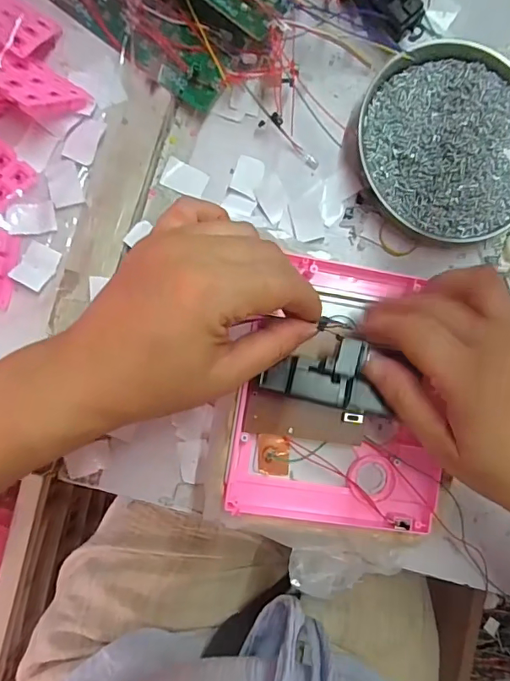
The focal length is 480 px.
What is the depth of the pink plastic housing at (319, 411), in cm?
30.4
